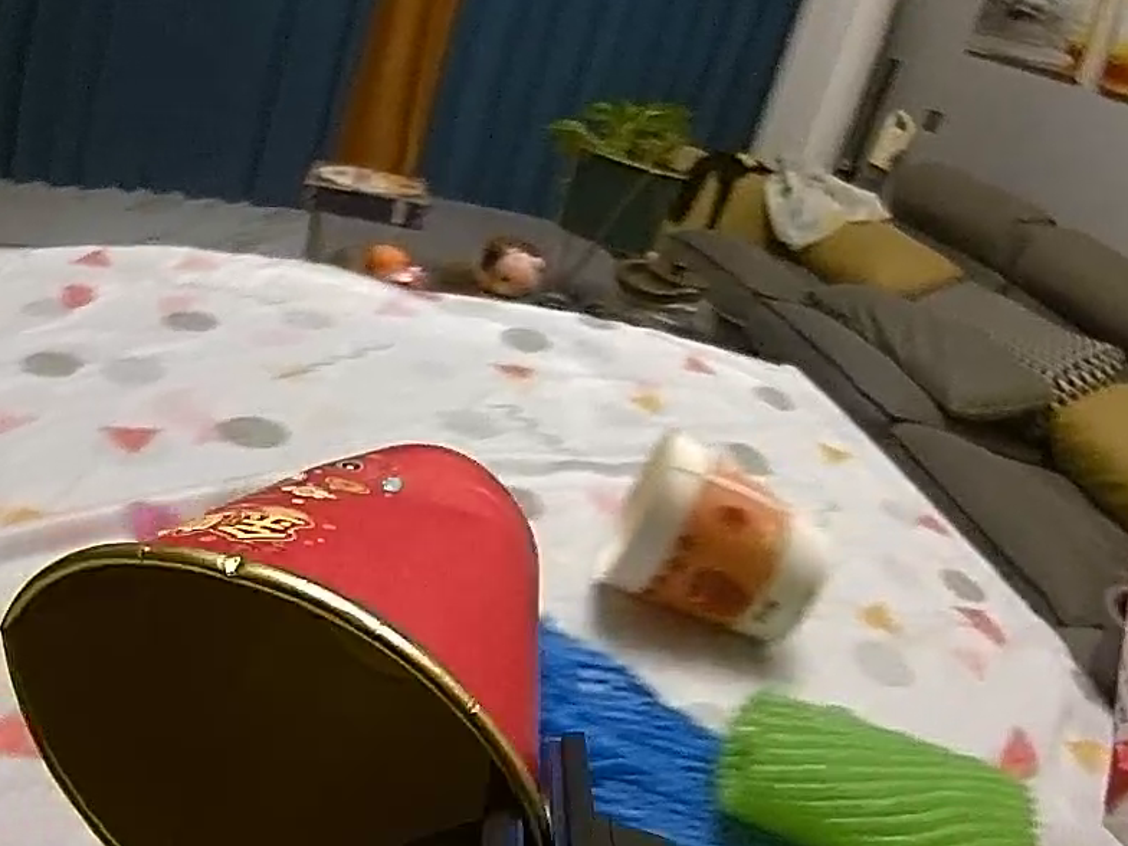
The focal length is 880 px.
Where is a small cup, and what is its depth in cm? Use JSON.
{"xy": [712, 544], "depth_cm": 33.0}
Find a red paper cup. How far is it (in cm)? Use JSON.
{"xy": [289, 687], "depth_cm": 15.0}
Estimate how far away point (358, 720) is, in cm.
15.1
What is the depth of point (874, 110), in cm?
309.6
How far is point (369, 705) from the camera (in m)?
0.15
